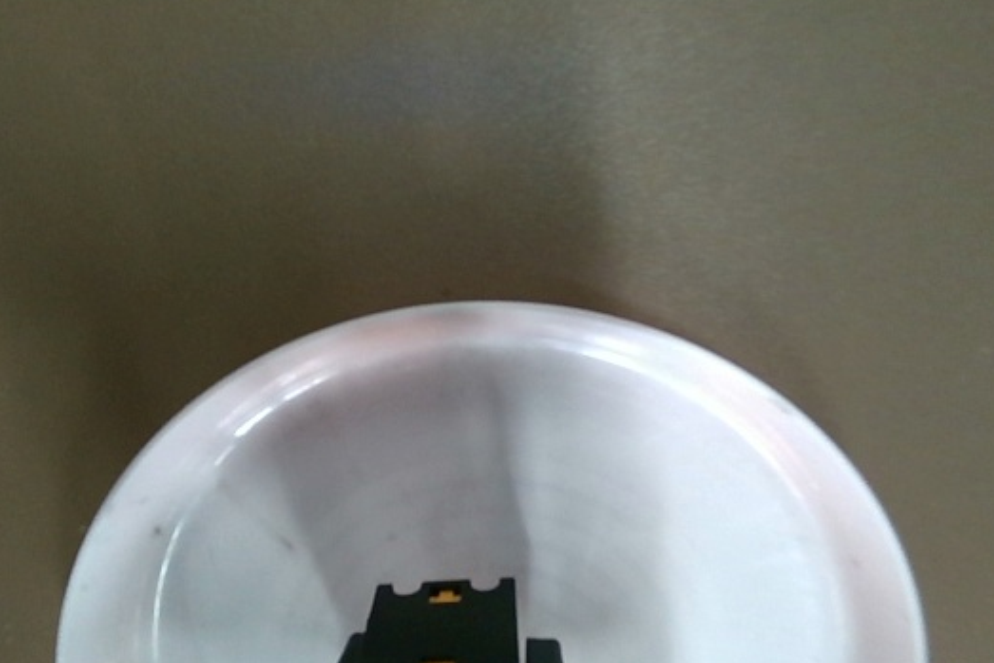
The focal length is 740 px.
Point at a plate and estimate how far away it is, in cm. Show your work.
Position in the image: (683, 530)
Edge pixels: (97, 515), (914, 592)
Apparent size = √((914 − 97)² + (592 − 515)²) = 821 px
Actual size ≈ 16.7 cm
Depth = focal length × actual size ÷ apparent size = 740 × 16.7 ÷ 821 = 15.1 cm
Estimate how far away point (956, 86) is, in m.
0.136
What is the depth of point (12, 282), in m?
0.147
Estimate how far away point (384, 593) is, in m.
0.145
